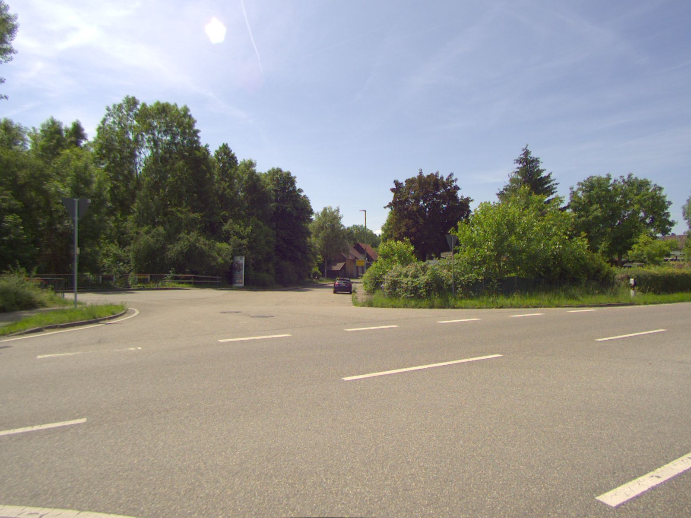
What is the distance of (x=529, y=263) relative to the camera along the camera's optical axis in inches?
806

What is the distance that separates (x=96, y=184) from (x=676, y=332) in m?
34.1

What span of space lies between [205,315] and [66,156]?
28.7 metres

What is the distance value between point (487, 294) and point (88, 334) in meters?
15.2

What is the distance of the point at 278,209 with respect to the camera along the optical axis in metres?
58.6

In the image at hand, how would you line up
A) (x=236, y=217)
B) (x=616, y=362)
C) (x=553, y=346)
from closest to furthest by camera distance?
1. (x=616, y=362)
2. (x=553, y=346)
3. (x=236, y=217)

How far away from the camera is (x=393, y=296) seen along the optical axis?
2020 cm

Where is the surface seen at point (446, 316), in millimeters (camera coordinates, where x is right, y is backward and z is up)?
(2833, -12056, -1551)

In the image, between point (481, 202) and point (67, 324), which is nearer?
point (67, 324)

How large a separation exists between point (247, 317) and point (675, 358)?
935 centimetres

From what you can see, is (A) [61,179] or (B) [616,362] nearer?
(B) [616,362]

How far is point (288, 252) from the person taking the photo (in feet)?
191

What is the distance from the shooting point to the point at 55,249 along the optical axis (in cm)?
3080

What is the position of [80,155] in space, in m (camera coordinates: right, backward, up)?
(-21.68, -34.07, 8.17)

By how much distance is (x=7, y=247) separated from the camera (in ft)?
87.0

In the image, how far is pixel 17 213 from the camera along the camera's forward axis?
29.1 metres

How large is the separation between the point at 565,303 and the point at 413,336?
10747 mm

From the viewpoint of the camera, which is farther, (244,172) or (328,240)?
(328,240)

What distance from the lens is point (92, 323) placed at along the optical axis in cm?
1019

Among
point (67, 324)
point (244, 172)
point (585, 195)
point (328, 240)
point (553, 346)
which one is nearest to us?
point (553, 346)

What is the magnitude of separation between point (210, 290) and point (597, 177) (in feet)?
207

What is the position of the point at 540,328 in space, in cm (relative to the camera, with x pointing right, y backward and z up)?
(439, -978, -151)

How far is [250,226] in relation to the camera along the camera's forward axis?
4574 centimetres
